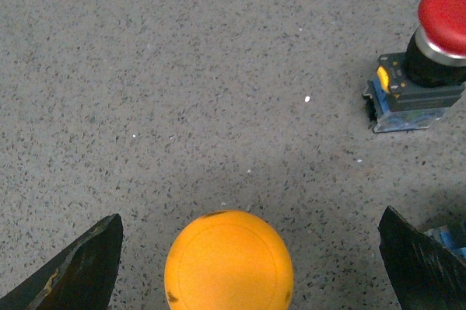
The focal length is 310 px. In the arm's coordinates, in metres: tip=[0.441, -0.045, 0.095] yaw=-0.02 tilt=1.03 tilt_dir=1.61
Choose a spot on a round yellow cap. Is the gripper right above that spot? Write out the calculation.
Round yellow cap: pixel (228, 274)
Where the gripper would land: (244, 221)
Offset right in the picture ≈ -0.005 m
Offset up in the picture ≈ -0.018 m
Picture right, in the arm's axes = (cos(yaw), sin(yaw)) = (cos(-0.02), sin(-0.02)) = (1.000, -0.020)
Picture up, in the arm's axes = (-sin(yaw), cos(yaw)) = (0.020, 1.000)
Move = offset right × picture right + offset up × picture up = -0.005 × (1.000, -0.020) + (-0.018) × (0.020, 1.000) = (-0.005, -0.018) m
New position = tip + move = (0.441, -0.045) + (-0.005, -0.018) = (0.436, -0.063) m
Length of the move = √((-0.005)² + (-0.018)²) = 0.019 m
Lined up (within 0.02 m)? 0.019 < 0.02, so yes
